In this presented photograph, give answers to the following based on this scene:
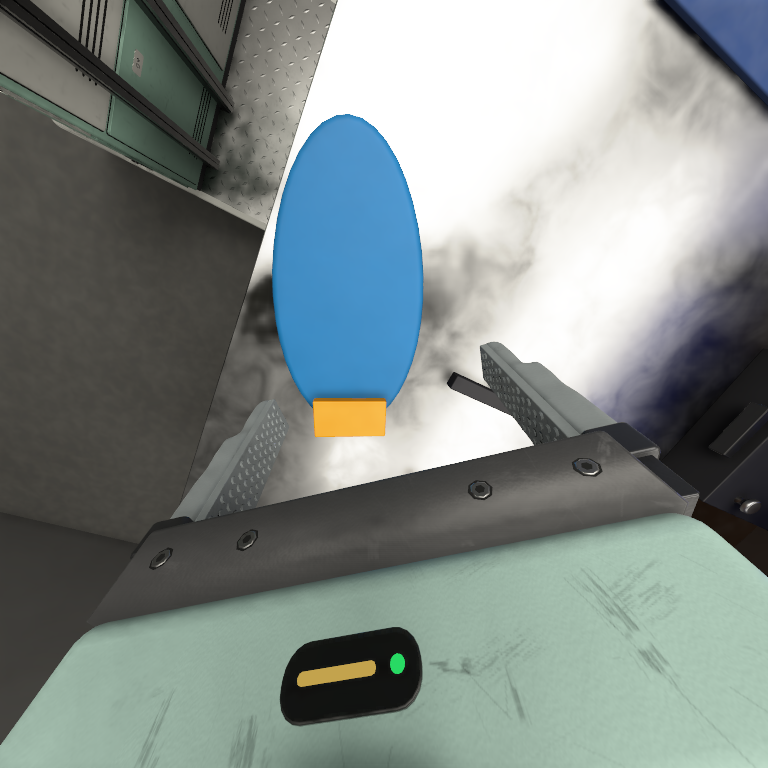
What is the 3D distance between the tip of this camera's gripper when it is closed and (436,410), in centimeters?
26.4

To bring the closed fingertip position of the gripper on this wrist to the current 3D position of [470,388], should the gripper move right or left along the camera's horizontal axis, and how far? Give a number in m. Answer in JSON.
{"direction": "right", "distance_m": 0.117}

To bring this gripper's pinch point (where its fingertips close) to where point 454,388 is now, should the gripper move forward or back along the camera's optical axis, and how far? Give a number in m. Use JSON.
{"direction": "forward", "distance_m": 0.218}

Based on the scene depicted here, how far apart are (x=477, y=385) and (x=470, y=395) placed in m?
0.02

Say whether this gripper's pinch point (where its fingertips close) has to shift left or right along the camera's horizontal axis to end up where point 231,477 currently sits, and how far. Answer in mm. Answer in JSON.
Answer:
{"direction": "left", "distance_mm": 54}

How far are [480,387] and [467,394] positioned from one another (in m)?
0.02

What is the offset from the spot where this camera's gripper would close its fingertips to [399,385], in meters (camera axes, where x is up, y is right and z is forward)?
(0.000, 0.022, 0.204)

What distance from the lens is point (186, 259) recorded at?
1007 mm

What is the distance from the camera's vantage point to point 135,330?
3.527ft

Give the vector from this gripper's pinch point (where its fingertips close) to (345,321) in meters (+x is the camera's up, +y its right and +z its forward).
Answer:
(0.074, -0.041, 0.170)

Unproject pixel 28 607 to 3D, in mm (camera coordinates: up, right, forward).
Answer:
(-858, -1365, 1084)

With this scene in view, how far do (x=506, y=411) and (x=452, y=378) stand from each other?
0.298 feet

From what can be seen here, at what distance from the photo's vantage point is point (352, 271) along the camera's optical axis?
305mm

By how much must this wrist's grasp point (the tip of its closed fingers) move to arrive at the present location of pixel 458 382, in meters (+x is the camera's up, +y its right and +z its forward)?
(0.004, 0.100, 0.215)

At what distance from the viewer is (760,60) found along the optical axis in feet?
0.93

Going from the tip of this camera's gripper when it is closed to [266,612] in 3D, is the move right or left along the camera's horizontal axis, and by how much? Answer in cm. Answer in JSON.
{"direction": "left", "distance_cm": 1.6}

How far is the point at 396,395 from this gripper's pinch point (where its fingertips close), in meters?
0.21

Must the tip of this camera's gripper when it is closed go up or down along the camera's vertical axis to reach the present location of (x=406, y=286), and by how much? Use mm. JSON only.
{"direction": "up", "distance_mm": 111}

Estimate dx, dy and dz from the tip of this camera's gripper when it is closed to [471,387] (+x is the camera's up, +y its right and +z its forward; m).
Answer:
(-0.002, 0.118, 0.219)

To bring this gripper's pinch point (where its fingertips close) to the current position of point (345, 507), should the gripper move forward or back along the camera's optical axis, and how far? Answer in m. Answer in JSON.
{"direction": "back", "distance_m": 0.091}
